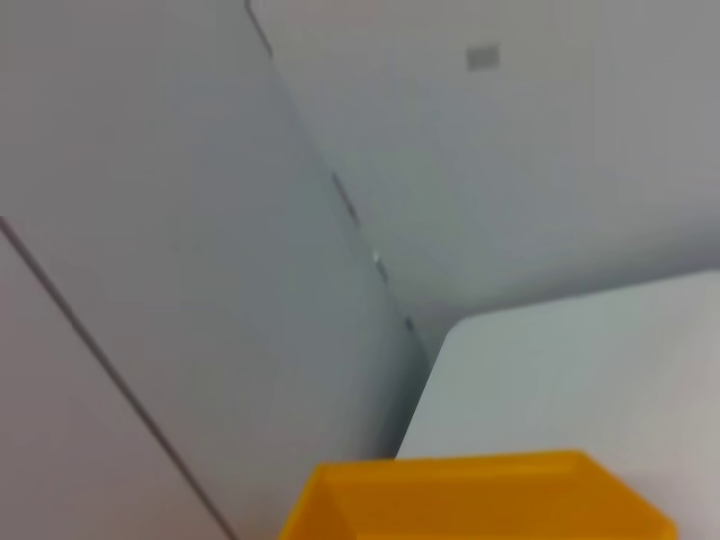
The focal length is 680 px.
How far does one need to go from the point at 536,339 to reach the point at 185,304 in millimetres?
361

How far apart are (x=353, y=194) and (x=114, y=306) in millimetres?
380

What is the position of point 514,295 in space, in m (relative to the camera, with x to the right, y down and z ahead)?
(0.182, 0.025, 0.772)

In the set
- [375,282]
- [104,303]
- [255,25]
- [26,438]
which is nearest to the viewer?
[26,438]

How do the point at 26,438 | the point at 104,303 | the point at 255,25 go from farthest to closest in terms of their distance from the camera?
the point at 255,25
the point at 104,303
the point at 26,438

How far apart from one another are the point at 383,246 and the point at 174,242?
13.21 inches

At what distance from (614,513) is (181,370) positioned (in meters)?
0.279

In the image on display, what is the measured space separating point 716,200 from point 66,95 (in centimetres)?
56.5

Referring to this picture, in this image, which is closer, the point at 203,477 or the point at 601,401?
the point at 203,477

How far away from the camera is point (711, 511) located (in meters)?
0.441

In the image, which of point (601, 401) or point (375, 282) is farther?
point (375, 282)

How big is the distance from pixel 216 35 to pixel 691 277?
49.1 cm

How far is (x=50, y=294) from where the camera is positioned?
1.277 feet

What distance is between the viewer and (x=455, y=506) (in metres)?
0.421

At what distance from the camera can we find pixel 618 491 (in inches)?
14.49

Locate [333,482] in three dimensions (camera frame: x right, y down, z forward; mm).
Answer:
(-13, 139, 455)

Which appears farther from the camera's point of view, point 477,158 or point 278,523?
point 477,158

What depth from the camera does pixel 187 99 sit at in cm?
55.3

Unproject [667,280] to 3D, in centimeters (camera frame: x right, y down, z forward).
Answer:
(30.1, 0.8, 66.1)

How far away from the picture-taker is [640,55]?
1.965ft

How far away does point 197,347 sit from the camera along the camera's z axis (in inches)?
18.98

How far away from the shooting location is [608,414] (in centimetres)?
55.3

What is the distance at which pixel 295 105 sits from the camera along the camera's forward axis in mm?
718
